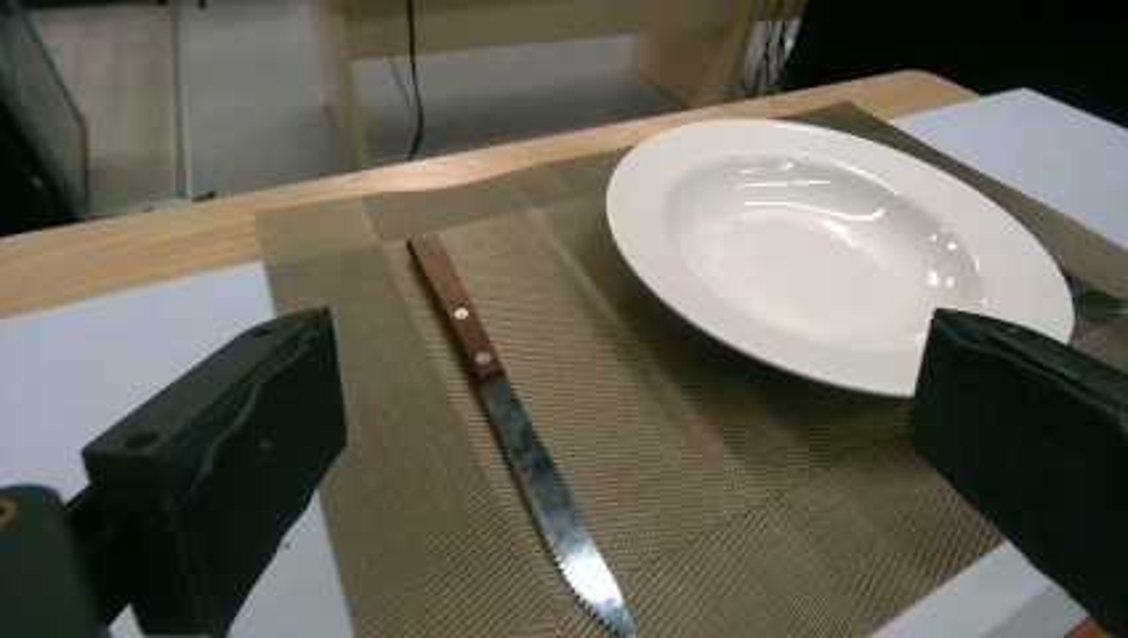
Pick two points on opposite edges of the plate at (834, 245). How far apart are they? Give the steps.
Actual span ≈ 20.9 cm
Opposite edges: (611, 183), (1070, 336)
Apparent span = √((1070 − 611)² + (336 − 183)²) = 484 px
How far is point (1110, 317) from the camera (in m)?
0.30
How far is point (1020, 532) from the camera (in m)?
0.07
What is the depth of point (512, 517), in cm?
20.2
